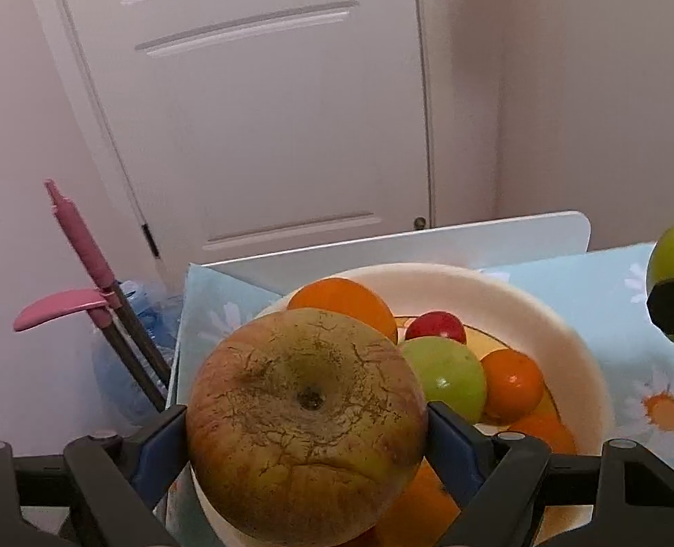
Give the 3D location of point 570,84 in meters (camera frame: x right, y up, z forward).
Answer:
(0.419, 0.339, 0.799)

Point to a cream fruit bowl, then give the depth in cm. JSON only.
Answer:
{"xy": [571, 343], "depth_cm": 24.1}

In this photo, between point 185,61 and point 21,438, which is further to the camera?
point 185,61

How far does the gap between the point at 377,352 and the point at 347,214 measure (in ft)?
4.008

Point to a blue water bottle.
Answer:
(113, 384)

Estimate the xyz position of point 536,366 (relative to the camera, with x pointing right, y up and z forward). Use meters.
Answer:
(0.101, -0.046, 0.241)

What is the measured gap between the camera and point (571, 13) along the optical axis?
719 mm

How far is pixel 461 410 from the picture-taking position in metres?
0.207

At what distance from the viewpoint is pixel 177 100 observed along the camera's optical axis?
108.8 centimetres

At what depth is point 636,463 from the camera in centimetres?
8.1

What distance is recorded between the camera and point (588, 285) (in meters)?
0.313

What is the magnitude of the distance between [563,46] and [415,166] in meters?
0.542

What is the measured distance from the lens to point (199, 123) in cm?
113.2

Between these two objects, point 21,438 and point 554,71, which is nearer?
point 21,438

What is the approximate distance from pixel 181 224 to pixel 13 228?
0.549 meters

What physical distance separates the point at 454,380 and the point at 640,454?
0.128 metres

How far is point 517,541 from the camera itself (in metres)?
0.066

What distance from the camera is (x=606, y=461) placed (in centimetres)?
8.4

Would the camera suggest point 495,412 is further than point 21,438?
No
